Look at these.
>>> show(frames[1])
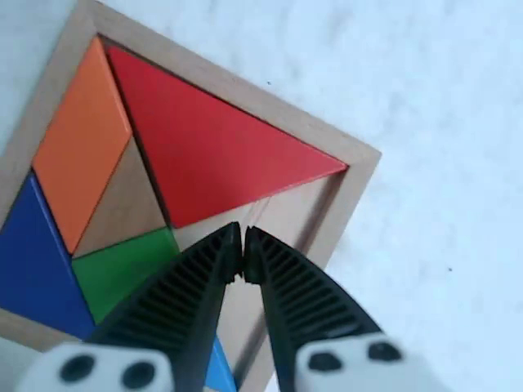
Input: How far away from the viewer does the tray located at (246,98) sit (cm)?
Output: Roughly 14.9 cm from the viewpoint.
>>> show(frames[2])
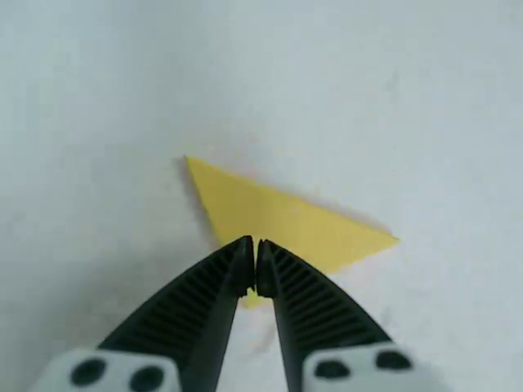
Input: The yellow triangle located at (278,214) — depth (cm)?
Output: The camera is 16.9 cm from the yellow triangle located at (278,214).
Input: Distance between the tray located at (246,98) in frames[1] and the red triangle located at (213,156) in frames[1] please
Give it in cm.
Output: ~2.7 cm
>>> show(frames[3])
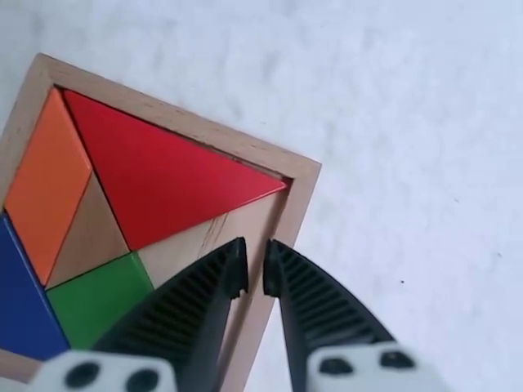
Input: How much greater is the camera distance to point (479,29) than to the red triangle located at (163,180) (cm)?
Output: by 2.5 cm
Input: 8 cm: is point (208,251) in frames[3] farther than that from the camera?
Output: Yes.
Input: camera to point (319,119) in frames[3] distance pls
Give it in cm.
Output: Somewhere near 16.9 cm.
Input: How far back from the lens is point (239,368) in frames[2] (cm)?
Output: About 15.9 cm from the camera.
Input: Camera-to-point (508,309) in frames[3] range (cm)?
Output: It's about 18.1 cm away.
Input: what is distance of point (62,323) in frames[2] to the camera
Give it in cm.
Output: The depth is 16.1 cm.
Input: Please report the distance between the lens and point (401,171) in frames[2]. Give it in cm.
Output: Point (401,171) in frames[2] sits about 16.9 cm away.
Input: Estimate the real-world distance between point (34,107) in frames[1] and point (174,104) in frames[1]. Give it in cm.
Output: That's roughly 5.3 cm.
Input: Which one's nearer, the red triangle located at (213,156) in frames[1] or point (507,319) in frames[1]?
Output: The red triangle located at (213,156) in frames[1] is the nearer one.
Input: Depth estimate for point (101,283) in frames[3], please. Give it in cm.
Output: 15.3 cm, roughly.
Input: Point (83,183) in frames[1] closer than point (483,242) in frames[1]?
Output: Yes.
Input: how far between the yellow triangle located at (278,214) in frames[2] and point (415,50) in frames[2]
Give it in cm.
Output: roughly 10.1 cm
